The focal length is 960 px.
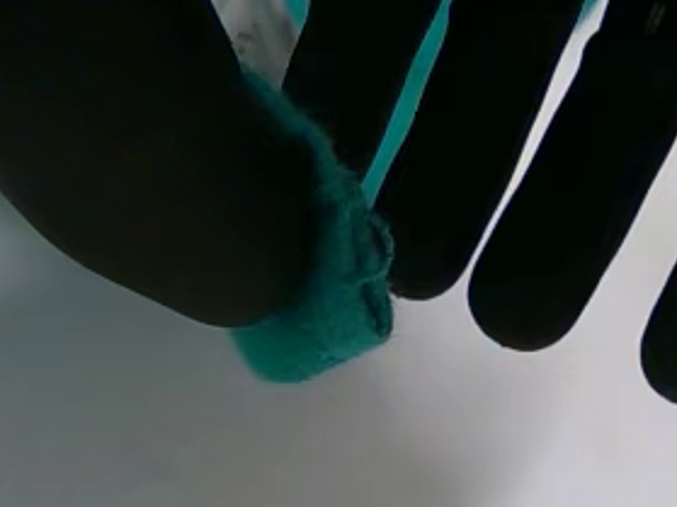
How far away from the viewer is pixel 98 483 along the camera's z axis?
151 mm

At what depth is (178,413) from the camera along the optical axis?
16.8 cm

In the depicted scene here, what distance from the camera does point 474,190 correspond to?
0.436ft

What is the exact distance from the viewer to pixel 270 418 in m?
0.180

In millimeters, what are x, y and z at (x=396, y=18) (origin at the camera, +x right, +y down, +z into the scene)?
(8, -32, 135)

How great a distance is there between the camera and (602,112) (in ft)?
0.412

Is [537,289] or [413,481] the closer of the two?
[537,289]

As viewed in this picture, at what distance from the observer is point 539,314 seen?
0.125 meters

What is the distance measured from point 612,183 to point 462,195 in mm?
20

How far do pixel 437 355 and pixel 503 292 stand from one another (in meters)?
0.097

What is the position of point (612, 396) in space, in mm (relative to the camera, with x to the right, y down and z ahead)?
(74, 39, 253)

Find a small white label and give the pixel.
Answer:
[255,10]

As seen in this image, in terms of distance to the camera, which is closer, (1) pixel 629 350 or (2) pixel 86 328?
(2) pixel 86 328

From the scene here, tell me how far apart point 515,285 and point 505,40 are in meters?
0.034

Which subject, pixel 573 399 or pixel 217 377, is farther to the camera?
pixel 573 399

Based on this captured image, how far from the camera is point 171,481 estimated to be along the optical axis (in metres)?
0.159

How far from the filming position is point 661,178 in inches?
14.28
